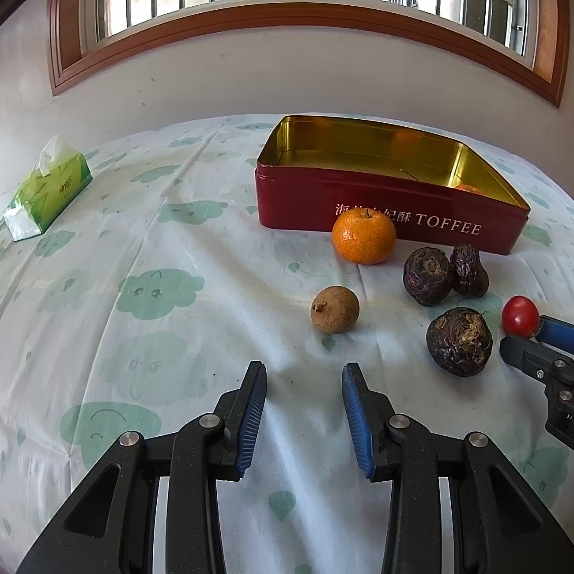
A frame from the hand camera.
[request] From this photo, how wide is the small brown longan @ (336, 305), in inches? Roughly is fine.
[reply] Roughly 1 inch
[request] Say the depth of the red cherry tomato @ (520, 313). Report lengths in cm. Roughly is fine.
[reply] Roughly 13 centimetres
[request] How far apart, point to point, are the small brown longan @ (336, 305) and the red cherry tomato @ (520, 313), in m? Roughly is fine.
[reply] Roughly 0.12 metres
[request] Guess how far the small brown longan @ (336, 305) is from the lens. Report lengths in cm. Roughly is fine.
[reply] Roughly 13 centimetres
